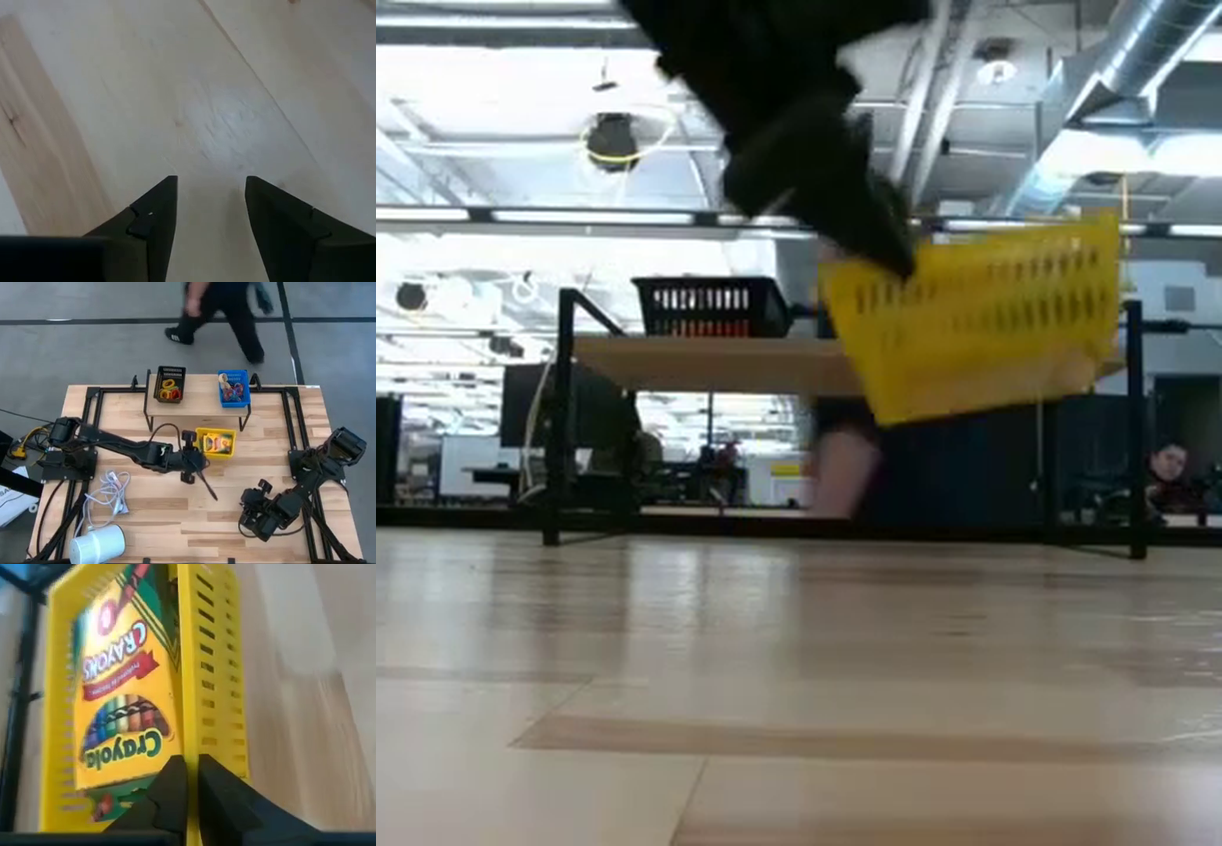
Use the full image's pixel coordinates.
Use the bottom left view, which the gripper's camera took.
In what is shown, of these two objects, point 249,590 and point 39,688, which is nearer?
point 249,590

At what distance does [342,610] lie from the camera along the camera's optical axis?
0.246 meters

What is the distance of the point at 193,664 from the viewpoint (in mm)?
112

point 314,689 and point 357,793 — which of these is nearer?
point 357,793

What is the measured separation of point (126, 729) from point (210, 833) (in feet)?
0.231

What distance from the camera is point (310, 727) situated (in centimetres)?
23.4

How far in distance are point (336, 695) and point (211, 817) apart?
0.185 m

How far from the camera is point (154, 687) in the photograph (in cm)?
13.4

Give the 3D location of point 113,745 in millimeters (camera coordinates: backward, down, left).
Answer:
(-143, 19, 35)

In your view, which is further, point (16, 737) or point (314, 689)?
point (16, 737)

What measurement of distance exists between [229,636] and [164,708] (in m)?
0.044

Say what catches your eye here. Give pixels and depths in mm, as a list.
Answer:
- yellow-and-green crayon box (119, 683): 148 mm

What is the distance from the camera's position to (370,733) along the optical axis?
0.213m

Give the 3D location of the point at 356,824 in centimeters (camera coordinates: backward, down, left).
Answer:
(-20.2, 7.5, -10.6)

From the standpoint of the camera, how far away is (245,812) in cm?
6.6

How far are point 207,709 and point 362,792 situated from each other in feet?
0.484

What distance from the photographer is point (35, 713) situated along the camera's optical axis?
0.433 meters

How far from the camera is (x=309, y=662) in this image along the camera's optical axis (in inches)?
9.76
